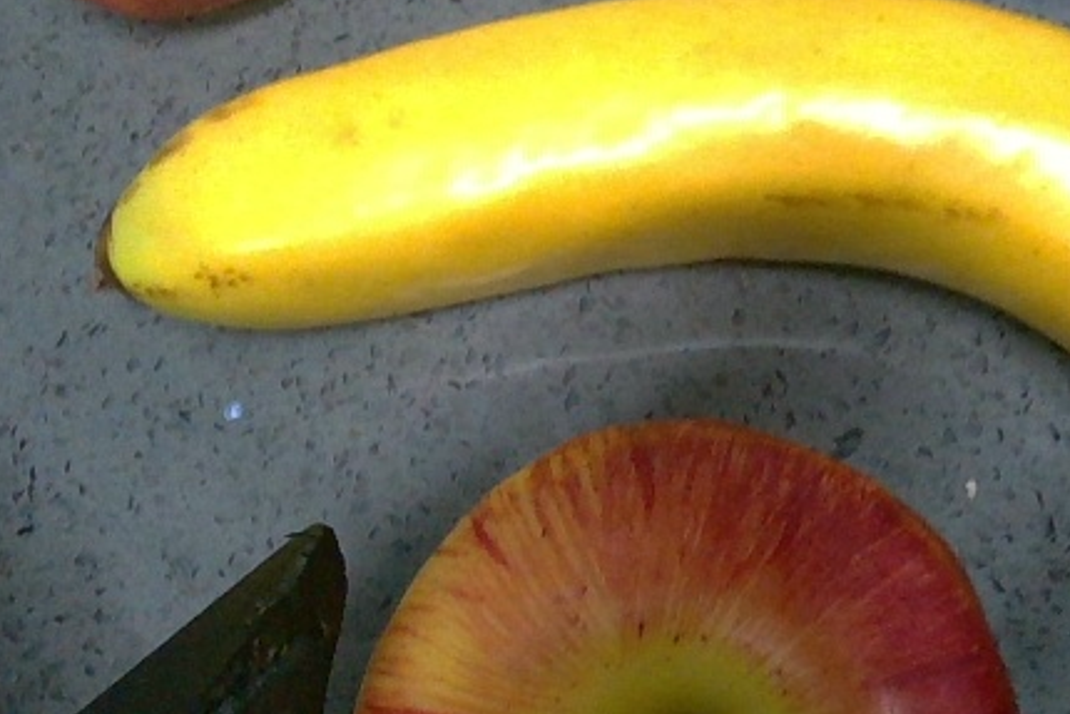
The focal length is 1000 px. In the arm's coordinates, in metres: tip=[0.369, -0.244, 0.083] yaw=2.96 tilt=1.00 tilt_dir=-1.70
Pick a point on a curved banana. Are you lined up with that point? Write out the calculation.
Curved banana: at (976, 150)
Spot straight below the gripper: (738, 541)
Gap right in the picture ≈ 0.034 m
Gap up in the picture ≈ 0.054 m
Picture right, in the arm's axes = (cos(yaw), sin(yaw)) = (cos(2.96), sin(2.96)) = (-0.984, 0.181)
Picture up, in the arm's axes = (-sin(yaw), cos(yaw)) = (-0.181, -0.984)
Move = gap right * picture right + gap up * picture up = 0.034 * (-0.984, 0.181) + 0.054 * (-0.181, -0.984) = (-0.043, -0.047) m
Target = tip + move = (0.369, -0.244) + (-0.043, -0.047) = (0.326, -0.291) m
Length of the move = sqrt((-0.043)^2 + (-0.047)^2) = 0.064 m
Lined up (within 0.02 m)? 0.064 >= 0.02, so no
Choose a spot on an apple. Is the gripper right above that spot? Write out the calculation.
Apple: at (688, 677)
Spot straight below the gripper: (738, 541)
Gap right in the picture ≈ -0.004 m
Gap up in the picture ≈ -0.015 m
Picture right, in the arm's axes = (cos(yaw), sin(yaw)) = (cos(2.96), sin(2.96)) = (-0.984, 0.181)
Picture up, in the arm's axes = (-sin(yaw), cos(yaw)) = (-0.181, -0.984)
Move = gap right * picture right + gap up * picture up = -0.004 * (-0.984, 0.181) + (-0.015) * (-0.181, -0.984) = (0.007, 0.014) m
Target = tip + move = (0.369, -0.244) + (0.007, 0.014) = (0.376, -0.230) m
Length of the move = sqrt(0.007^2 + 0.014^2) = 0.016 m
Lined up (within 0.02 m)? 0.016 < 0.02, so yes
